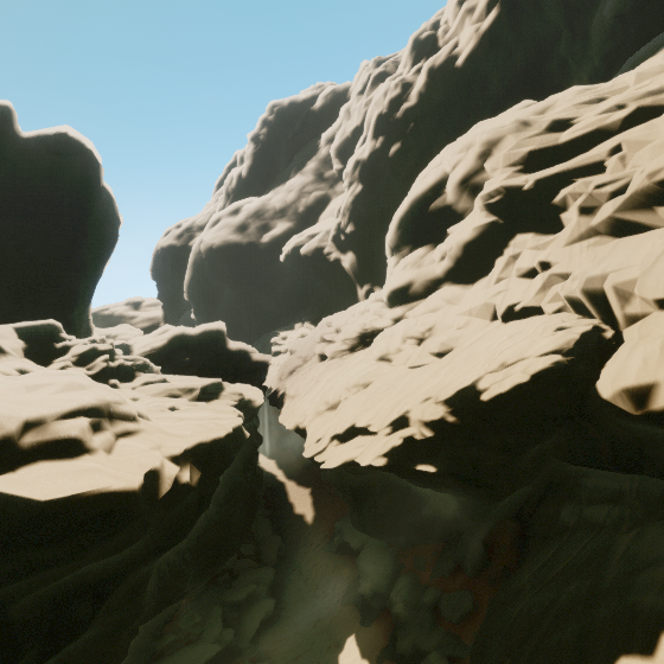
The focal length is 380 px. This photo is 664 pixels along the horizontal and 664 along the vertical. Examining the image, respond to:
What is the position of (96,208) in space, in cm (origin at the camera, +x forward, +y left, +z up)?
(3753, 2325, 1235)

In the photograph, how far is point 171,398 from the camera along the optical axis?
15421 mm

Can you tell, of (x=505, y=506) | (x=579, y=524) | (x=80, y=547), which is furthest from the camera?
(x=505, y=506)

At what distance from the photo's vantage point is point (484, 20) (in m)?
34.5

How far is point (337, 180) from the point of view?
66668 millimetres

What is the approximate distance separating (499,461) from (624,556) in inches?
150

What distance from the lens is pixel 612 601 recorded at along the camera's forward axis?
9192 mm

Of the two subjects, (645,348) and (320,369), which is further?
(320,369)

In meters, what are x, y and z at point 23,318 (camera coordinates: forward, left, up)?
(34.79, 27.91, 1.32)

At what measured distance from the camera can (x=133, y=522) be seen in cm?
663

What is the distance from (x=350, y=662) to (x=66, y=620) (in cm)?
1558

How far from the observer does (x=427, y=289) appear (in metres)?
25.3

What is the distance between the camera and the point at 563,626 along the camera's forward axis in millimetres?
9918

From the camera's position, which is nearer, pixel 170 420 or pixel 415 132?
pixel 170 420

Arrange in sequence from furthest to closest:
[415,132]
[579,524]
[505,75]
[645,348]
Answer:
1. [415,132]
2. [505,75]
3. [579,524]
4. [645,348]

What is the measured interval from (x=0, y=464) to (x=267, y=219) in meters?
69.9

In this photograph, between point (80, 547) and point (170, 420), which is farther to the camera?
point (170, 420)

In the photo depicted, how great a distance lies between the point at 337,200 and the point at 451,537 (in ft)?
178

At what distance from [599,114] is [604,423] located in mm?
14690

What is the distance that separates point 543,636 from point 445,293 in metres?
16.4

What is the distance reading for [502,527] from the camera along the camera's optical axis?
17.6 metres

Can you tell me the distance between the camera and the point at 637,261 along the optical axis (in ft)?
36.7

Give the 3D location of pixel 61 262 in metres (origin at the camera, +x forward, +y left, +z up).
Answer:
(35.02, 24.81, 6.45)
